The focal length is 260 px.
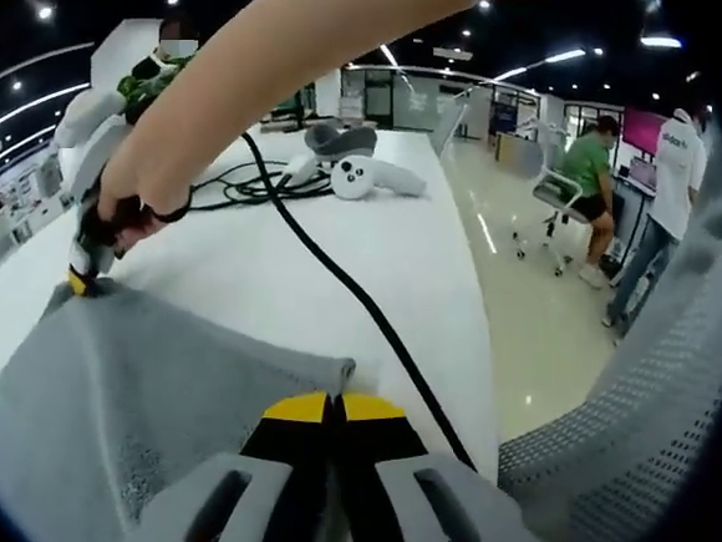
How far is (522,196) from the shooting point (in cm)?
302.2

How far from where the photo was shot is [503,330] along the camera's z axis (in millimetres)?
1336

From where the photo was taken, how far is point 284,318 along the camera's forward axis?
0.558 feet

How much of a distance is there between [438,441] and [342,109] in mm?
6554

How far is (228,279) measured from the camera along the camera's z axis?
0.659 ft

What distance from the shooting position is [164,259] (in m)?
0.22

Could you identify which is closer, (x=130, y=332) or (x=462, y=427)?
(x=462, y=427)

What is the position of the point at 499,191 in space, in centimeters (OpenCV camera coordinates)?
(187.8, -106.2, 308.6)

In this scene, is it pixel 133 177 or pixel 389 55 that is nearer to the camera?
pixel 133 177

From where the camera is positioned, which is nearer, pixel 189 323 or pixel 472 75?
pixel 189 323

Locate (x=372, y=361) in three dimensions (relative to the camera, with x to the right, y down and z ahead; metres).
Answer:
(0.007, 0.052, 0.145)

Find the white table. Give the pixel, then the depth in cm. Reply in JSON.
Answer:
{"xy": [242, 269], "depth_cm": 21.3}

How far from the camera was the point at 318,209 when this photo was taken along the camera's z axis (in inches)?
12.79

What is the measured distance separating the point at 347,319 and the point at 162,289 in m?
0.17

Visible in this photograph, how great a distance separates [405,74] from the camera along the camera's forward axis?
15.749 ft

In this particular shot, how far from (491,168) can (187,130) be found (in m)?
4.77

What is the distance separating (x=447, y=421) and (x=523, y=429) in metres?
1.19

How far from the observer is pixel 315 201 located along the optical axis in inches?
13.77

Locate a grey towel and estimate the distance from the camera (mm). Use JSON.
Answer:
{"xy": [142, 379], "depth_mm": 112}

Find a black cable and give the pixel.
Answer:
(341,280)
